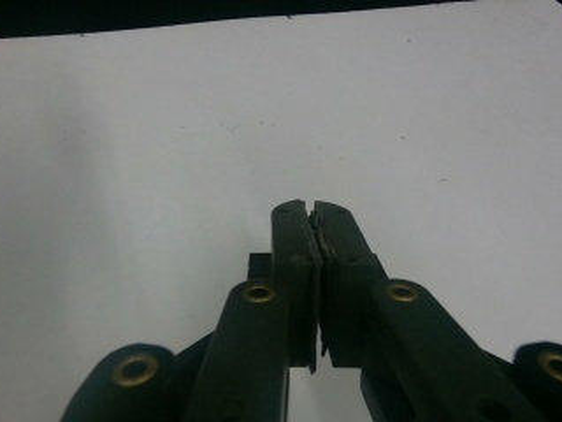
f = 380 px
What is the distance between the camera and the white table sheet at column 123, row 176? 15.5 centimetres
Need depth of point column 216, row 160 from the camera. 16.6 centimetres
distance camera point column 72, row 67 19.0 centimetres
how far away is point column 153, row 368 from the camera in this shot 5.7 centimetres
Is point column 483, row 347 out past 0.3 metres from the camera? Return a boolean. false
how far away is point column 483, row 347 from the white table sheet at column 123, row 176 14.7 centimetres
